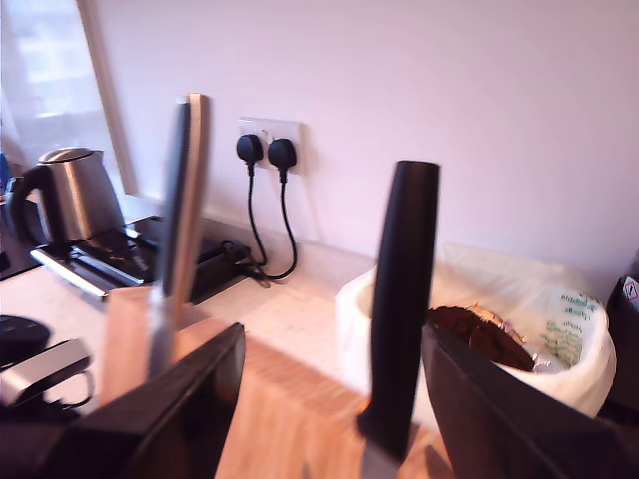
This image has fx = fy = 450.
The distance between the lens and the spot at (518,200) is 56.7 cm.
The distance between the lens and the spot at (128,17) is 88.6 cm.
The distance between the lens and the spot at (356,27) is 61.0 cm.
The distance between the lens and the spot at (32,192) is 92.7 cm.
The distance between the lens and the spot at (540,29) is 48.6 cm.
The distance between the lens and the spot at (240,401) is 25.2 cm.
